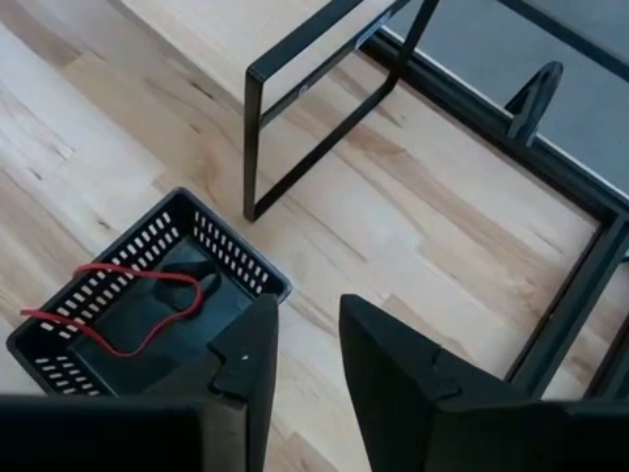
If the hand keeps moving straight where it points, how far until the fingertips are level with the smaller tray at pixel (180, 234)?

About 0.225 m, forward only.

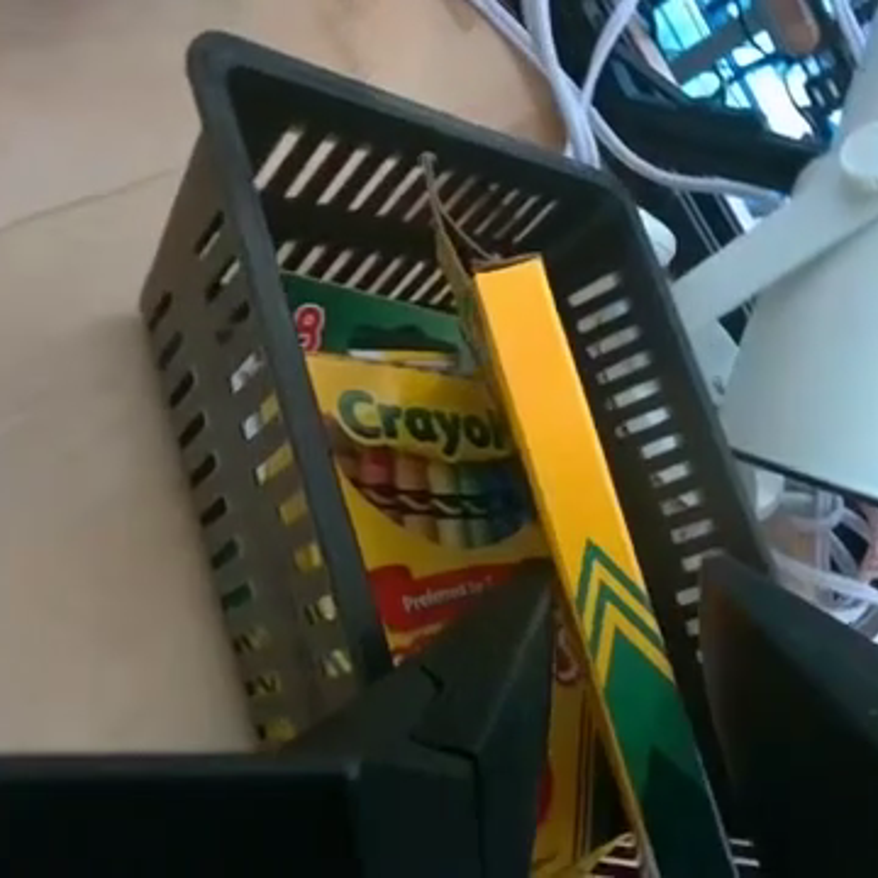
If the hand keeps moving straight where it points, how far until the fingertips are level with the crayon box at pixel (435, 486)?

About 0.036 m, forward only.

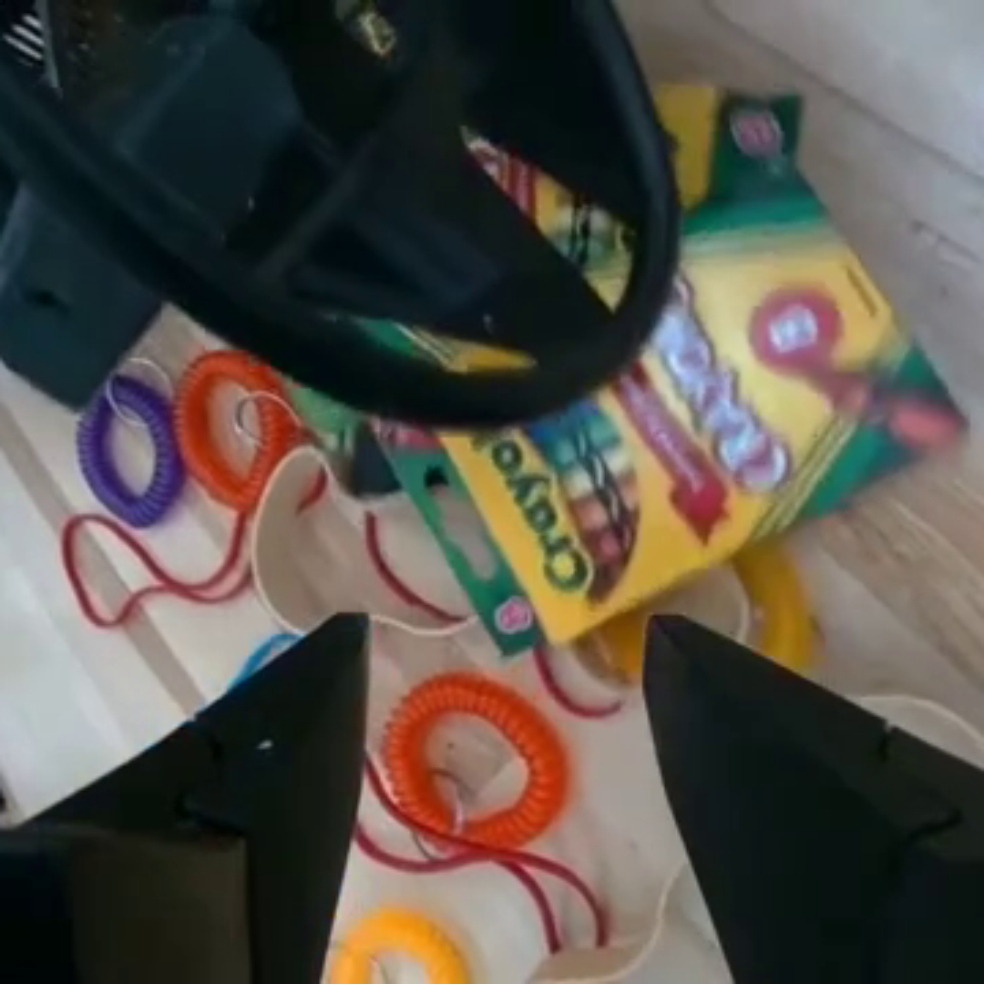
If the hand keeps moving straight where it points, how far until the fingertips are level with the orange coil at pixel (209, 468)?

About 0.178 m, forward only.

